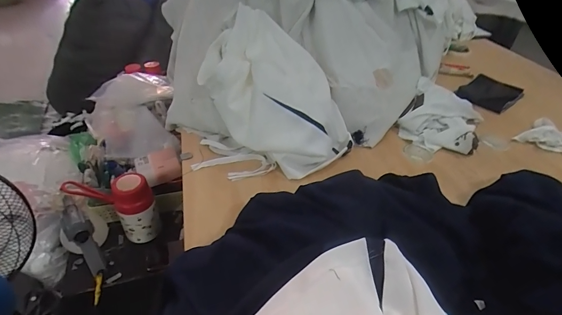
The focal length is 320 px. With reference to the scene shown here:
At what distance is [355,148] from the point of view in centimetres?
68.3

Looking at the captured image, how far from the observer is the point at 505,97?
33.05 inches

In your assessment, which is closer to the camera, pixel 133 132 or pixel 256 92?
pixel 256 92

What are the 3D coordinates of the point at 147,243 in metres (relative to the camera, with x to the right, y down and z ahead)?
(-0.385, 0.249, 0.911)

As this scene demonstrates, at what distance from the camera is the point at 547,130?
0.722 m

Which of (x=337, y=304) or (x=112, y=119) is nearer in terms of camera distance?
(x=337, y=304)

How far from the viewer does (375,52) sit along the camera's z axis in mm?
788

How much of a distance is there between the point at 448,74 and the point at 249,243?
860 mm

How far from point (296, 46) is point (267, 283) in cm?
49.3

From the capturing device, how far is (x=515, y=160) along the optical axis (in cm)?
67.1

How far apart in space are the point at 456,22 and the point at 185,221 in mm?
1218

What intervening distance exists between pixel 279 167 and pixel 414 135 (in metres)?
0.320

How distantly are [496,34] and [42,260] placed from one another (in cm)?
271.1

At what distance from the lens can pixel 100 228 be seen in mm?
947

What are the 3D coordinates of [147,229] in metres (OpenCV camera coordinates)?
(-0.371, 0.200, 0.883)

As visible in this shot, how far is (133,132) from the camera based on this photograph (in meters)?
1.083

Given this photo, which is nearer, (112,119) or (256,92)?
(256,92)

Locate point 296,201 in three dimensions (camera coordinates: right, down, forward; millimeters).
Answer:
(22, 64, 453)

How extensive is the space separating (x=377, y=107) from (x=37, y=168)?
4.292 ft

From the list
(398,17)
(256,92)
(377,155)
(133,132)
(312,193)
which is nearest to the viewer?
(312,193)

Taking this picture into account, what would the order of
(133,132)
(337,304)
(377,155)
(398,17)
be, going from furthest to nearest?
(133,132) → (398,17) → (377,155) → (337,304)

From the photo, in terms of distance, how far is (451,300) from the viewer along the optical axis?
374 millimetres

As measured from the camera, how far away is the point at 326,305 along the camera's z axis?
0.295m
